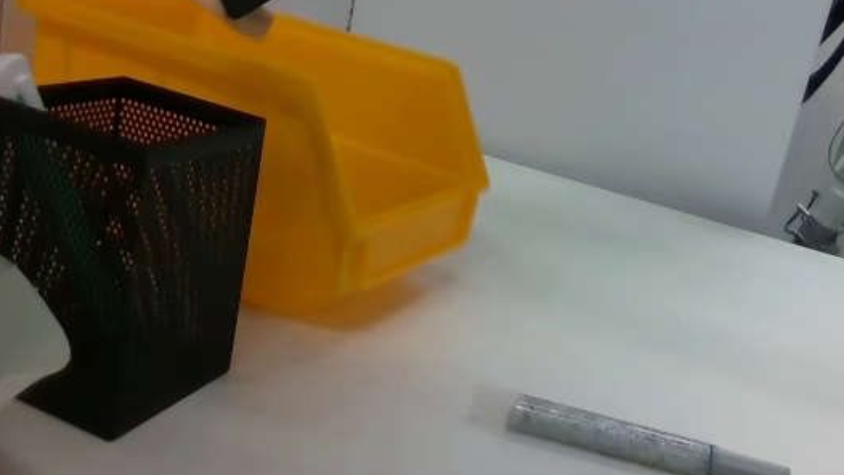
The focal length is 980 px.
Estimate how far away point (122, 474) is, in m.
0.330
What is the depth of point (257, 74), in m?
0.433
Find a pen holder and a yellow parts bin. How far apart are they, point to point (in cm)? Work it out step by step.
Pen holder: at (117, 194), depth ≈ 32.6 cm
Yellow parts bin: at (374, 174), depth ≈ 55.9 cm
Offset across the image ≈ 6.7 cm
Depth offset = 55.9 − 32.6 = 23.3 cm
Straight-line distance = √(offset across the image² + depth offset²) = √(6.7² + 23.3²) = 24.2 cm
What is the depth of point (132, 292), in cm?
33.4
